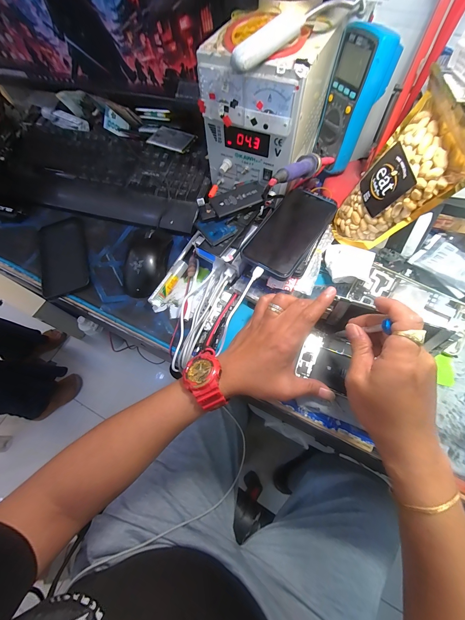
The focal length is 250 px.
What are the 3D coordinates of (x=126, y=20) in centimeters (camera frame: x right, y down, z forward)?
(-16.6, -45.4, 39.9)

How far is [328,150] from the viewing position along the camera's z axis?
43.8cm

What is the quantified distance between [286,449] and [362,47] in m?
1.13

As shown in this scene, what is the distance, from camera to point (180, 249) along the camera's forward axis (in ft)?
1.49

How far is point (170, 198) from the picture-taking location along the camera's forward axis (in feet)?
1.50

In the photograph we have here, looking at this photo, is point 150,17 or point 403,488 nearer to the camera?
point 403,488

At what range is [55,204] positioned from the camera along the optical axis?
1.659ft

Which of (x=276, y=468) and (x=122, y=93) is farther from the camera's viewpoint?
(x=276, y=468)

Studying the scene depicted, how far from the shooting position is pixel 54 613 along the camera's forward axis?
8.83 inches

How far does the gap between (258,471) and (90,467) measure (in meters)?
0.88

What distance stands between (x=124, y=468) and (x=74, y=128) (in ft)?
2.23

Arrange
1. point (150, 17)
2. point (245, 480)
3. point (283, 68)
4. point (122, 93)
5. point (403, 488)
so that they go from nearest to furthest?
point (403, 488) < point (283, 68) < point (150, 17) < point (122, 93) < point (245, 480)

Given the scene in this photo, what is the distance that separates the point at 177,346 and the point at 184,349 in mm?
12

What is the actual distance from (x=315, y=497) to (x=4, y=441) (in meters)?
1.32

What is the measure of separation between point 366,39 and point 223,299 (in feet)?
1.28

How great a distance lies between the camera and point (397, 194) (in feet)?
1.00

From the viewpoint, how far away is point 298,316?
1.000ft

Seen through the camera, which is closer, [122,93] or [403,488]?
[403,488]

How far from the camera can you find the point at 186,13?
0.37 m

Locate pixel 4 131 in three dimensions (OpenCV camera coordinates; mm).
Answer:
(-452, -354, 504)

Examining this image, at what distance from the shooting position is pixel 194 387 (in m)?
0.30

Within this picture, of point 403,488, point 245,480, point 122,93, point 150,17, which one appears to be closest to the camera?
point 403,488

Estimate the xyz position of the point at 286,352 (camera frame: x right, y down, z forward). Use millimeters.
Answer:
(64, 49, 298)
